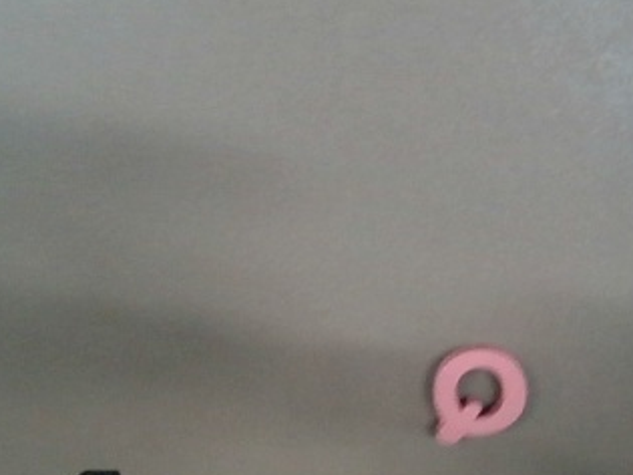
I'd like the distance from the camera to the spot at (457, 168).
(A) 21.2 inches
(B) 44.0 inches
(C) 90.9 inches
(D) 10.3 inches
D
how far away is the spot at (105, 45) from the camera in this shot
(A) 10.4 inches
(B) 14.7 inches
A
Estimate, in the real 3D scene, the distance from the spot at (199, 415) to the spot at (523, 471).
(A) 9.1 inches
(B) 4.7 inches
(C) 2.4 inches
B
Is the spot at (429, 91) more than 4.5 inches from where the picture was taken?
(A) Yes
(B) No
A
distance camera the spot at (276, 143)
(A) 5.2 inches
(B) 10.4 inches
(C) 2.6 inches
B
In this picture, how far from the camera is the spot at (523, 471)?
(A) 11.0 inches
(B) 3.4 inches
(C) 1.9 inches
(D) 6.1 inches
A
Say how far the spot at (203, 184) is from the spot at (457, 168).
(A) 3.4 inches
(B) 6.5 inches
A
